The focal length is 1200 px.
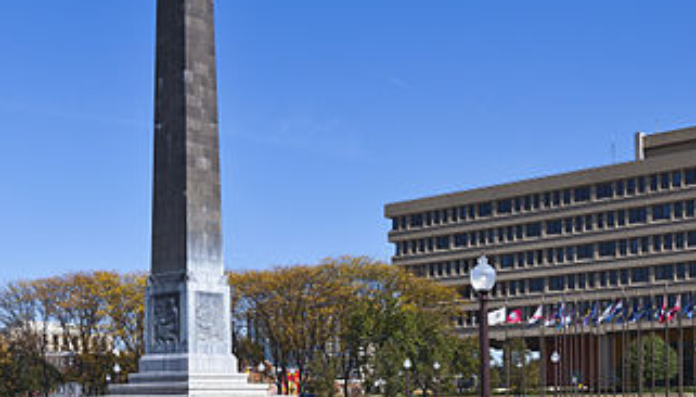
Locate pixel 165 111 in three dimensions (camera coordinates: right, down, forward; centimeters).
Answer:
(-562, -268, 3644)

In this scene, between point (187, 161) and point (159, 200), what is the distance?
1.67 meters

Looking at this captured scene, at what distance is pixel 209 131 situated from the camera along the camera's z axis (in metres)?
36.6

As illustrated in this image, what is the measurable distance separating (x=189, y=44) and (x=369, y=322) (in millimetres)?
45253

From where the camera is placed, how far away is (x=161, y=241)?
36657 millimetres

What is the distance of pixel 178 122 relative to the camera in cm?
3601

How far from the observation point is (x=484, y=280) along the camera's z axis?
20808 millimetres

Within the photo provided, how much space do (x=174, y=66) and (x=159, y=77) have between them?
34.9 inches

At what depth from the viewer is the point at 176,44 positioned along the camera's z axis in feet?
119

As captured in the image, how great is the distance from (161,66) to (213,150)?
10.2 feet

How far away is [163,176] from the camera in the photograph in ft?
120

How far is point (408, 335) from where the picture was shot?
77119mm

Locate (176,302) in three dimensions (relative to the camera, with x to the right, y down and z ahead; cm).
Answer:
(-522, 315, 3607)

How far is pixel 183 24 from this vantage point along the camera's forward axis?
3602 centimetres

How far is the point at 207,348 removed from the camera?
36714mm

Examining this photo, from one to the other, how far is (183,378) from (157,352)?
1.94 meters

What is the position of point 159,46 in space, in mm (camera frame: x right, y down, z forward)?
(-5897, -4748, 36834)
